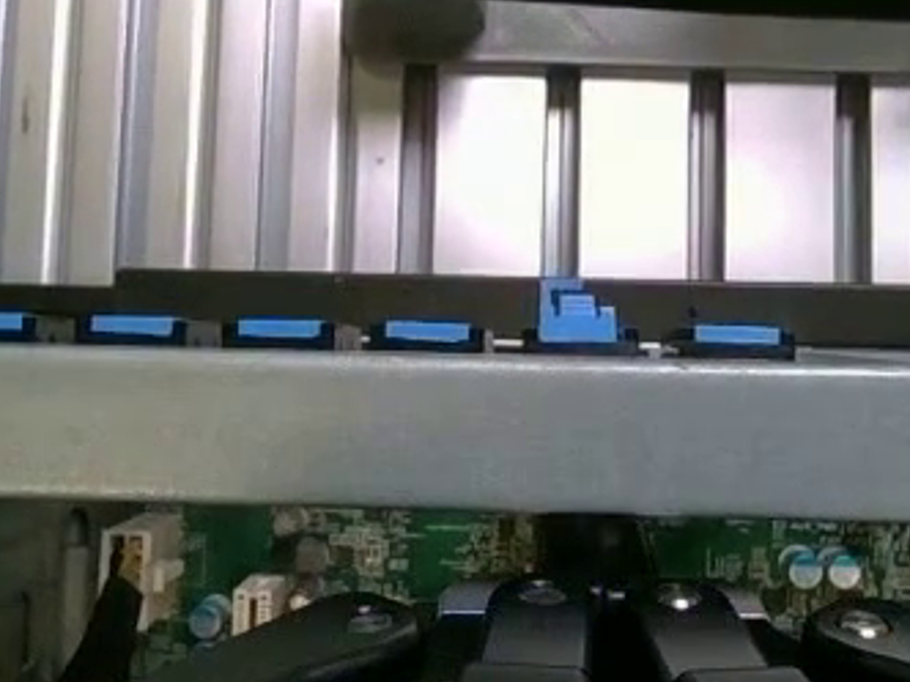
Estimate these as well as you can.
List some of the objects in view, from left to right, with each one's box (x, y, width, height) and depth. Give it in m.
1. blue plastic clip: [88, 315, 93, 27]; 0.140 m
2. white connector: [99, 512, 85, 121]; 0.248 m
3. white connector: [233, 575, 58, 60]; 0.255 m
4. blue plastic clip: [236, 318, 90, 24]; 0.140 m
5. blue plastic clip: [384, 320, 93, 25]; 0.141 m
6. blue plastic clip: [534, 279, 88, 66]; 0.153 m
7. blue plastic clip: [693, 323, 94, 25]; 0.141 m

